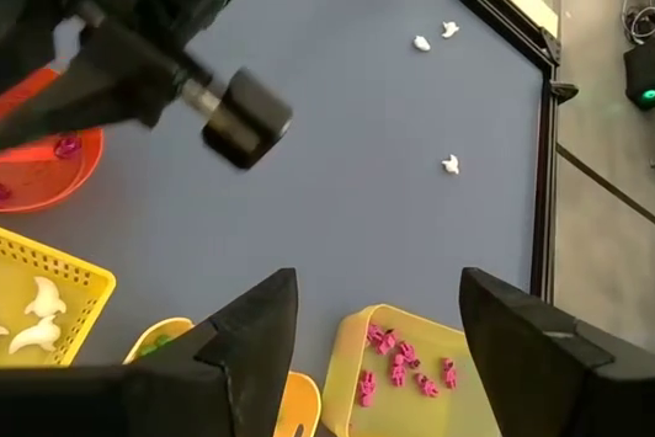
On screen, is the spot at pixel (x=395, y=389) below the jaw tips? yes
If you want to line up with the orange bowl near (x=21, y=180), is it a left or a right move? left
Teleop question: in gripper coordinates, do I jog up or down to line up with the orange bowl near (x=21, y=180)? down
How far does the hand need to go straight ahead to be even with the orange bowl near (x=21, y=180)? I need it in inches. 8.1 in
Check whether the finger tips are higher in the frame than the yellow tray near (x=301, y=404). yes
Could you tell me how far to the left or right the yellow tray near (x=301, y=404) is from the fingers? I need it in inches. 1.9 in left
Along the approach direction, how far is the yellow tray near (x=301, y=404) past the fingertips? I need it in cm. 16.8 cm
